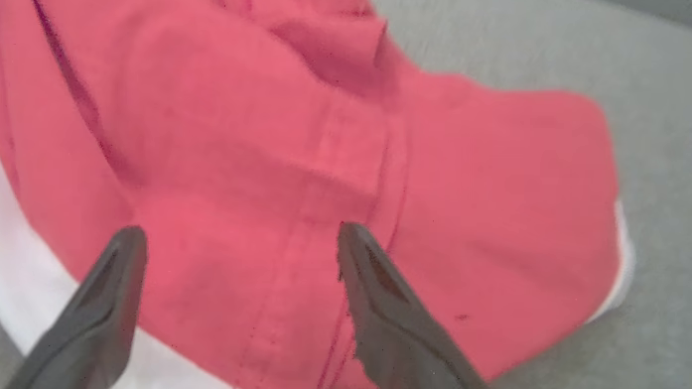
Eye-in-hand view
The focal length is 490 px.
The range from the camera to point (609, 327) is sixteen centimetres.
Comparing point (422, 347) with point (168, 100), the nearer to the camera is point (422, 347).
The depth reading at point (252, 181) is thirteen centimetres.
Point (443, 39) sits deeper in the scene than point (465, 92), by five centimetres.
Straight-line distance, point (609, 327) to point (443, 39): thirteen centimetres.
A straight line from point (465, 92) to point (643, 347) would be nine centimetres long.
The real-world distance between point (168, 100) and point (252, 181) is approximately three centimetres.
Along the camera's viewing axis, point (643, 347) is sixteen centimetres out.
